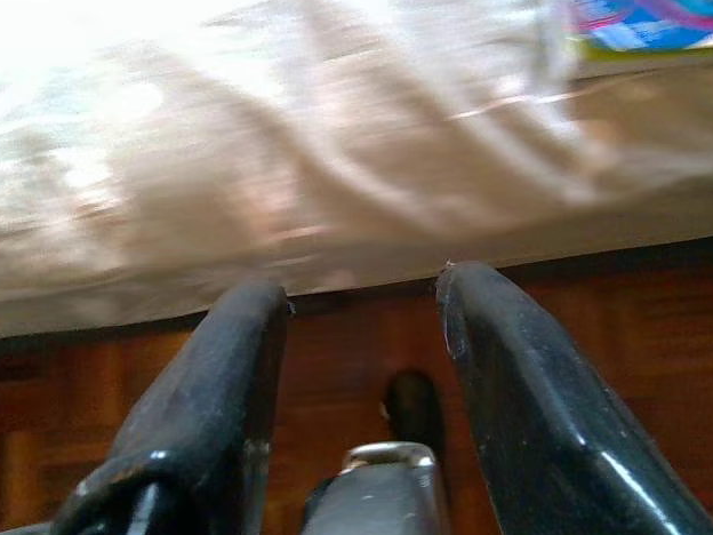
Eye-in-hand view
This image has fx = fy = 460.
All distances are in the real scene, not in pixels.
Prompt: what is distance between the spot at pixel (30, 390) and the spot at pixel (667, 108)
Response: It's about 1057 mm.

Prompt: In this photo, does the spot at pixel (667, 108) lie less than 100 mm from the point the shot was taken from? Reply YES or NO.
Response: NO

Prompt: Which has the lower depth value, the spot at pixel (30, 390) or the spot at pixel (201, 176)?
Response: The spot at pixel (201, 176) sits closer.

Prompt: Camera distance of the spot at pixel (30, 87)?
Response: It's roughly 290 mm from the lens.

